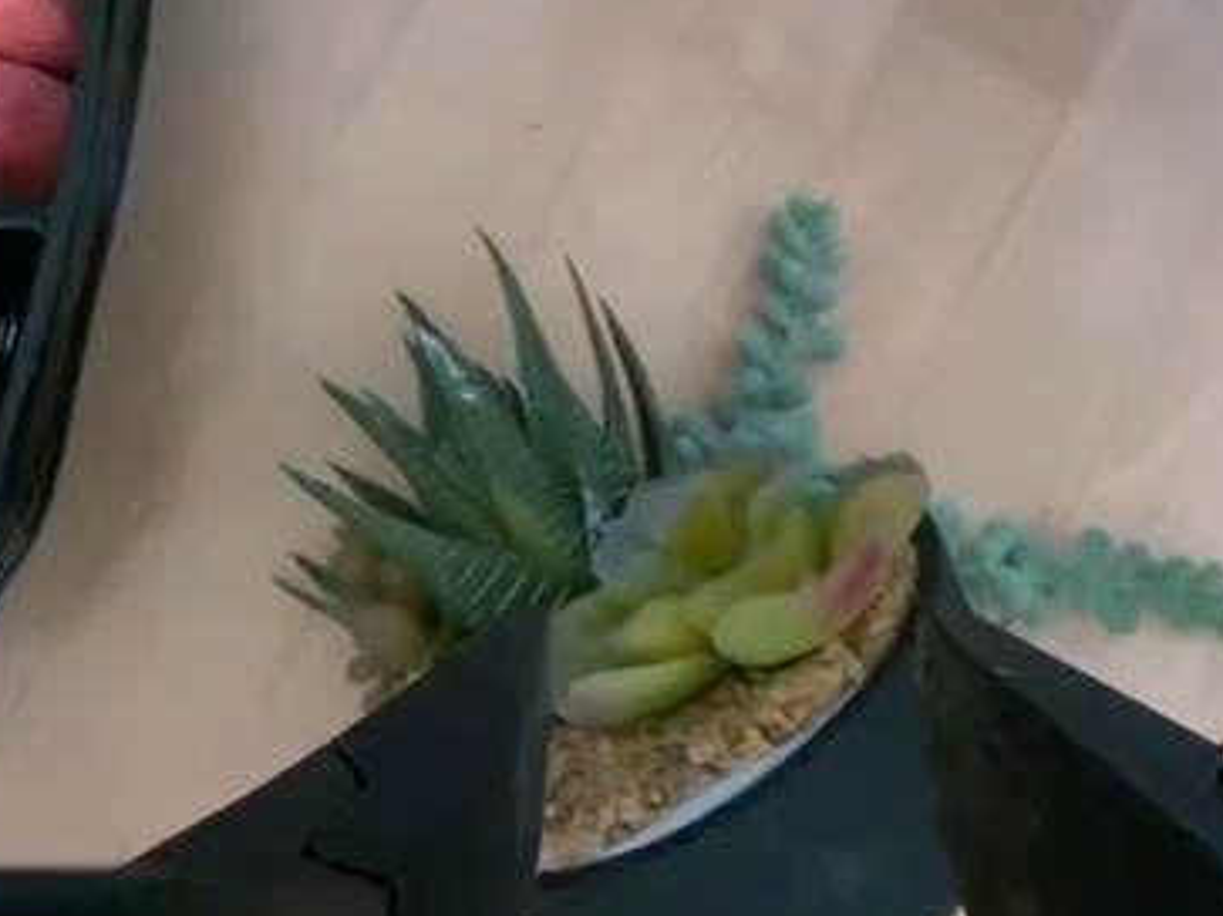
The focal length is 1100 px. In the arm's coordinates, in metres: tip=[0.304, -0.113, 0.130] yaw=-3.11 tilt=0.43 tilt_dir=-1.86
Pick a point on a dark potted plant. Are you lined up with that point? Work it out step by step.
Dark potted plant: pixel (695, 648)
Spot straight below the gripper: (627, 625)
Offset right in the image ≈ 0.010 m
Offset up in the image ≈ -0.003 m
Image right, in the arm's axes = (cos(yaw), sin(yaw)) = (cos(-3.11), sin(-3.11)) = (-1.000, -0.032)
Image up, in the arm's axes = (-sin(yaw), cos(yaw)) = (0.032, -1.000)
Move = offset right × image right + offset up × image up = 0.010 × (-1.000, -0.032) + (-0.003) × (0.032, -1.000) = (-0.010, 0.003) m
Target = tip + move = (0.304, -0.113) + (-0.010, 0.003) = (0.294, -0.110) m
Length of the move = √((-0.010)² + 0.003²) = 0.010 m
Lined up (within 0.02 m)? 0.010 < 0.02, so yes
